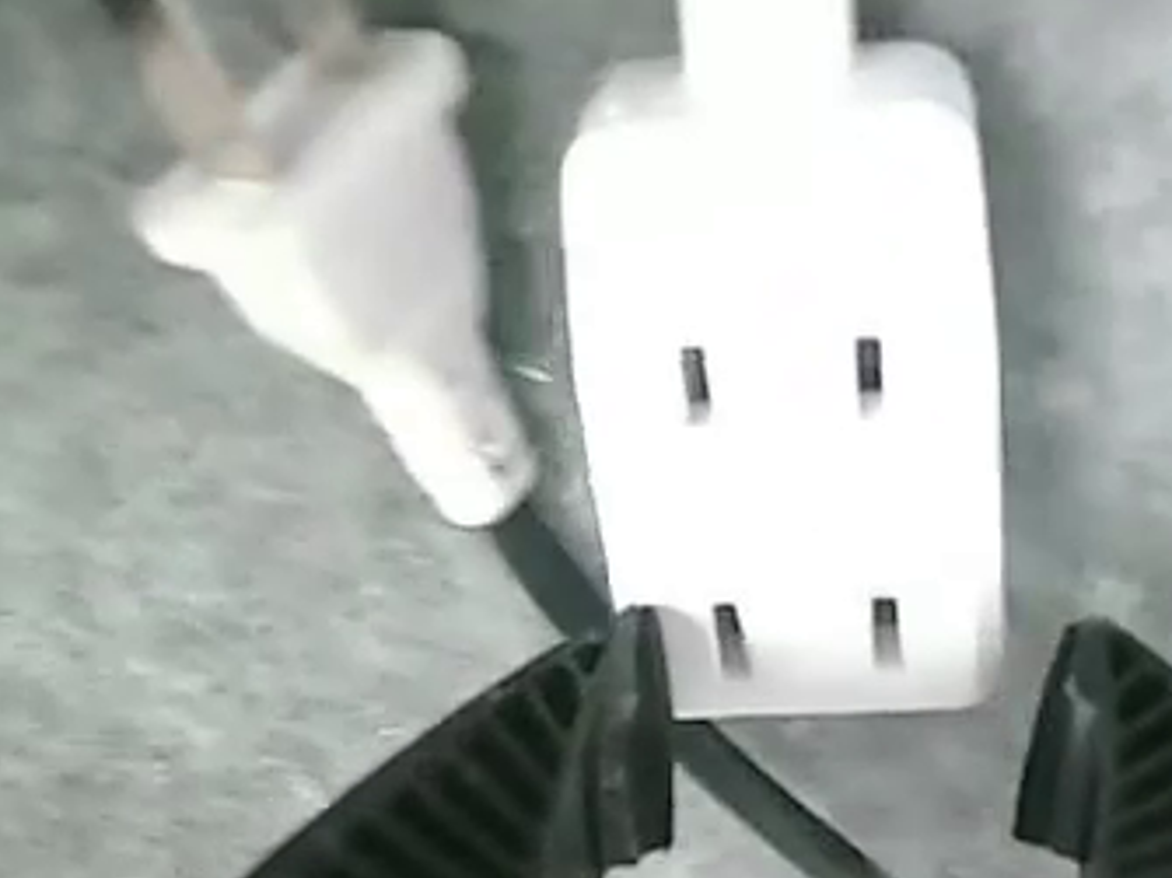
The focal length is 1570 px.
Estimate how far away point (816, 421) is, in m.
0.11
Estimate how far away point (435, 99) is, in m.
0.12
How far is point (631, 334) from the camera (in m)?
0.11
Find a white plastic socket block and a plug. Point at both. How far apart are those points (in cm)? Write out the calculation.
White plastic socket block: pixel (781, 260), depth ≈ 10.5 cm
Plug: pixel (313, 190), depth ≈ 10.8 cm
Offset across the image ≈ 3.3 cm
Depth offset = 10.8 - 10.5 = 0.3 cm
Distance = sqrt(offset across the image^2 + depth offset^2) = sqrt(3.3^2 + 0.3^2) = 3.3 cm
